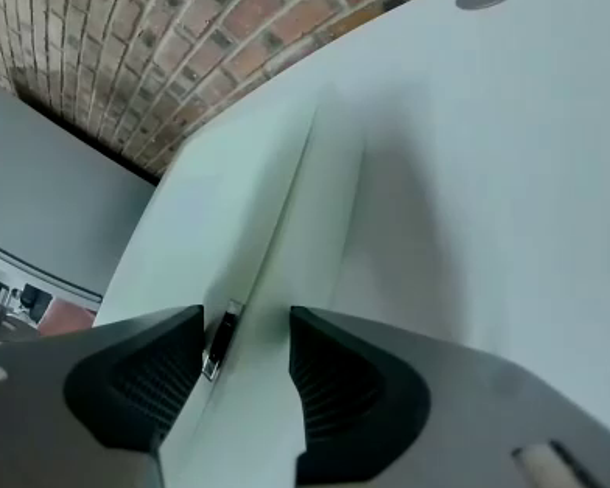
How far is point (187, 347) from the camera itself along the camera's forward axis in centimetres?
9.0

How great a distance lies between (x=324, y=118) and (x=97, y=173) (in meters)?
0.96

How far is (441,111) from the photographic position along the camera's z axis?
141 mm

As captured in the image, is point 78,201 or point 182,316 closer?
point 182,316

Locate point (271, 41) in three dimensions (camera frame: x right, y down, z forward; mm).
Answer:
(-39, -326, 291)

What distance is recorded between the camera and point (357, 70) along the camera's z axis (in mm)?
216

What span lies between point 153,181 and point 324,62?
91.9 cm

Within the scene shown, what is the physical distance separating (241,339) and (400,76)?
230 millimetres

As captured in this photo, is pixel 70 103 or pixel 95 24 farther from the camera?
pixel 70 103

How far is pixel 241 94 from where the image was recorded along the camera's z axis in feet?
1.34

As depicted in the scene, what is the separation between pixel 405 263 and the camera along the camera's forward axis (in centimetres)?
12.8

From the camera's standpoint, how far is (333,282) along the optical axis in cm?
14.2

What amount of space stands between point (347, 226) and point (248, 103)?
366 mm

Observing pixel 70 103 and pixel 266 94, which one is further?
pixel 70 103

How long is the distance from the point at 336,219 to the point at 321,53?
29.8 cm

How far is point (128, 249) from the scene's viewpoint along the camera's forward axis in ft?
1.59

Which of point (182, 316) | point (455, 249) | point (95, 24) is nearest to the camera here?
point (182, 316)

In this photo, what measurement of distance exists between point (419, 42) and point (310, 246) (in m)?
0.22

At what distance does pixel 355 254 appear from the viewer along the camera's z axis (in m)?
0.15

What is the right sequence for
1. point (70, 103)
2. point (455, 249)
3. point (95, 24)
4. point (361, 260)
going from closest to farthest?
point (455, 249)
point (361, 260)
point (95, 24)
point (70, 103)

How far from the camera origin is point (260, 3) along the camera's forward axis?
230 mm

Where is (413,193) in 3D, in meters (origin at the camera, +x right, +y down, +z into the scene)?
(0.066, -0.028, 0.138)

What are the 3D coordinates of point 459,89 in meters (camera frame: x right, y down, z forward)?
(0.116, -0.101, 0.136)
